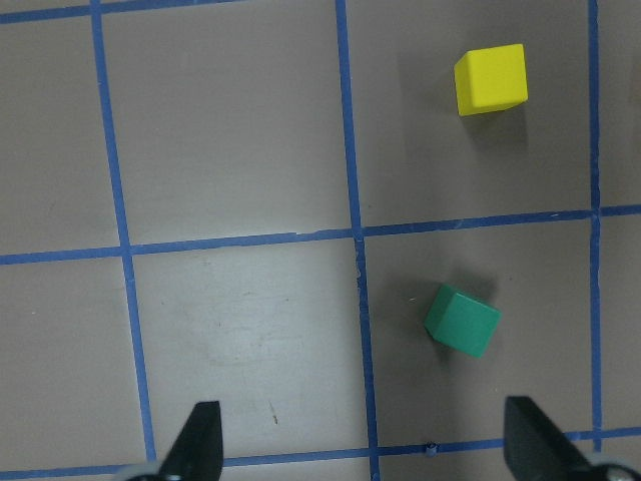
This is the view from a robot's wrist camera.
Sliding the green cube at <459, 320> over to the yellow cube at <491, 79> would move it in the image in this vertical direction: up.
For it to be horizontally centred in the picture, the yellow cube at <491, 79> would have to travel to the left.
To be horizontally centred in the photo, the green cube at <459, 320> would need to move left.
